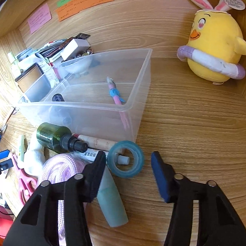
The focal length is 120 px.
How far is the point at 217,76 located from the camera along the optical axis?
152 mm

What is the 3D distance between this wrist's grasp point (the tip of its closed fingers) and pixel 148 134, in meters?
0.046

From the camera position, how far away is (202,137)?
0.131m

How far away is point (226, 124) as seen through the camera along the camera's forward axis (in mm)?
130

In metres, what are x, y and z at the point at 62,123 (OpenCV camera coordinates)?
(-0.089, 0.000, 0.156)

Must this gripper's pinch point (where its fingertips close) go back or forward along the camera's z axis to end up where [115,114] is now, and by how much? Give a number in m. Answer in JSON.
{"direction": "back", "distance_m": 0.027}

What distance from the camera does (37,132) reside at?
0.501 feet

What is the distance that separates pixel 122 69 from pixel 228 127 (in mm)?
225

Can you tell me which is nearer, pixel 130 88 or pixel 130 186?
pixel 130 186

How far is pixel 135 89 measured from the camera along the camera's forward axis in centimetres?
10.1

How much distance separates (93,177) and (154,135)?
100mm

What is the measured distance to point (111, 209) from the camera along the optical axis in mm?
92

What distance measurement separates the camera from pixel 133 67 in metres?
0.214

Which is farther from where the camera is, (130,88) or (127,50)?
(130,88)

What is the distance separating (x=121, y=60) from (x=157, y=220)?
259mm

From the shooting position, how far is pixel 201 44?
0.139 meters

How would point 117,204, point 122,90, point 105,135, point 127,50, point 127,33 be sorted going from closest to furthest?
point 117,204, point 105,135, point 127,50, point 122,90, point 127,33

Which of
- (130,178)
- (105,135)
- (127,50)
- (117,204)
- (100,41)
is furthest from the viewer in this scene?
(100,41)

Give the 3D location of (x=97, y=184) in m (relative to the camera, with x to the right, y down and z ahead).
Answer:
(-0.020, 0.046, 0.078)

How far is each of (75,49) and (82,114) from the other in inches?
10.96

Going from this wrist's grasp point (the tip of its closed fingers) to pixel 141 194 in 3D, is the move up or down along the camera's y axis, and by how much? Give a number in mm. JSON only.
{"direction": "down", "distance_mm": 38}

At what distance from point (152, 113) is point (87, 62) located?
7.24 inches

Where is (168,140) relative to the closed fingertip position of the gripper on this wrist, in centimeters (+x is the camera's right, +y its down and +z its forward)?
(5.3, -1.7, 1.4)

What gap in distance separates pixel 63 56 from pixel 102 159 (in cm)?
35.1

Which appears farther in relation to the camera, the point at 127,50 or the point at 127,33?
the point at 127,33

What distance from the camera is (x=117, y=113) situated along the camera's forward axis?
0.326ft

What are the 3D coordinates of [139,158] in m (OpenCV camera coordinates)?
(0.017, 0.037, 0.116)
